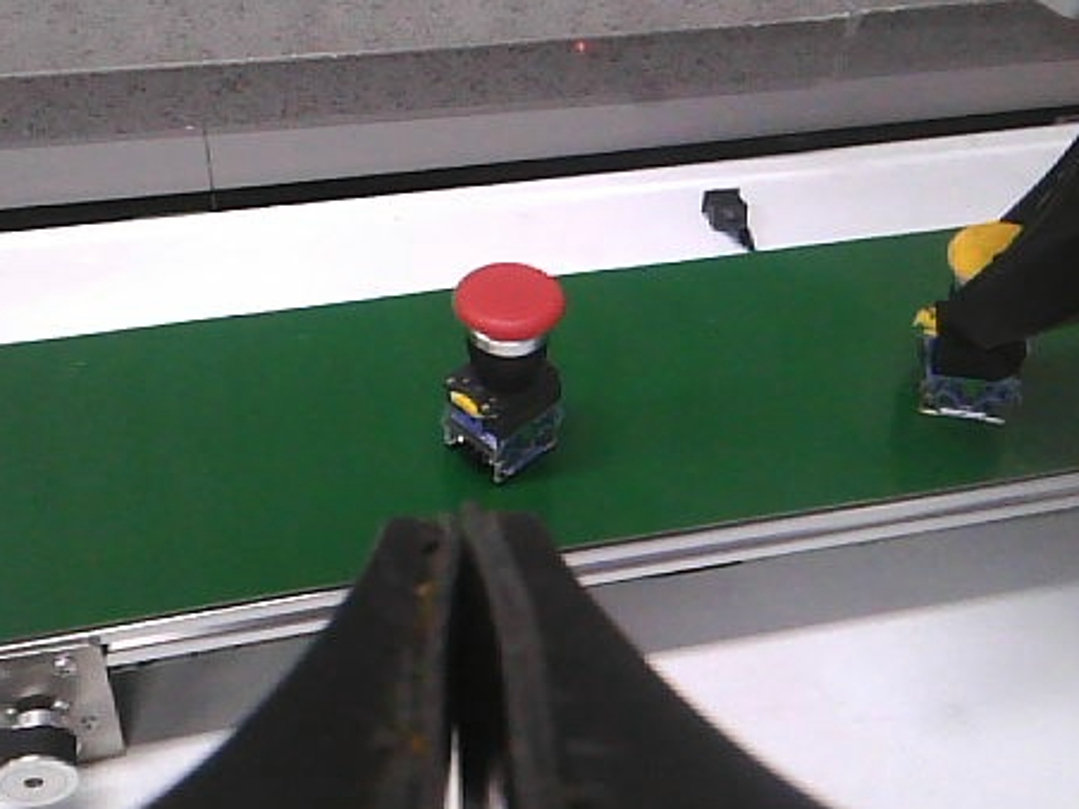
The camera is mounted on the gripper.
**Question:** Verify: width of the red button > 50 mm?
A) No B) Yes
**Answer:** A)

